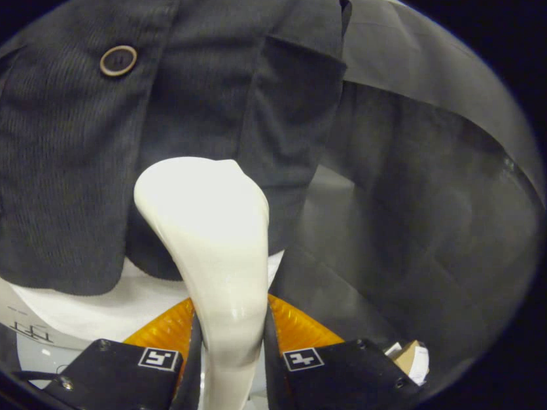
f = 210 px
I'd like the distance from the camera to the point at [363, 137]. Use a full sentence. The estimated depth of the point at [363, 137] from the camera is 641 mm.
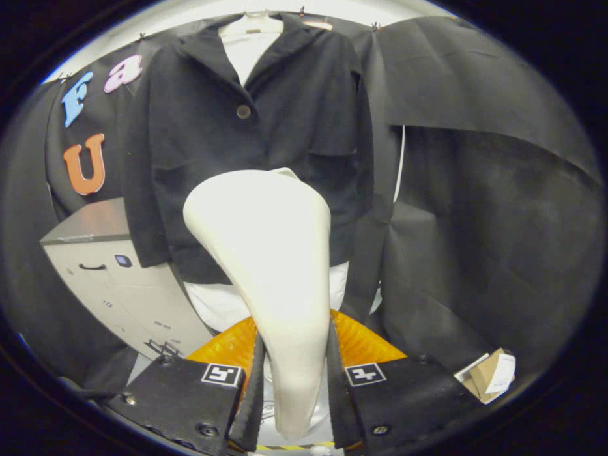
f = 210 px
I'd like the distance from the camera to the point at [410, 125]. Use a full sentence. The estimated depth of the point at [410, 125] from the camera is 619 mm.
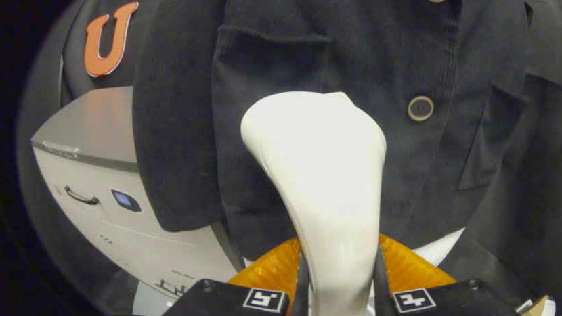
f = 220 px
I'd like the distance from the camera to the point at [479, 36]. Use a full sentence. The estimated depth of the point at [479, 36] from the camera is 111 mm.
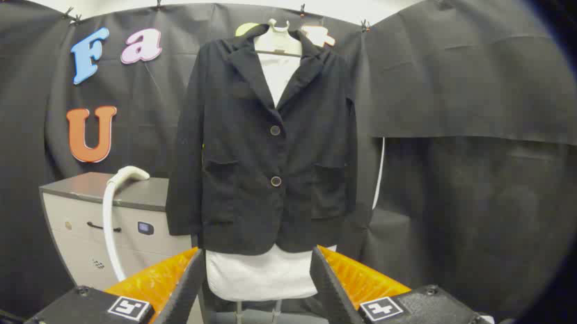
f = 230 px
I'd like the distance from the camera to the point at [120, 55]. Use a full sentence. The estimated depth of the point at [120, 55] from the camera is 808 mm.
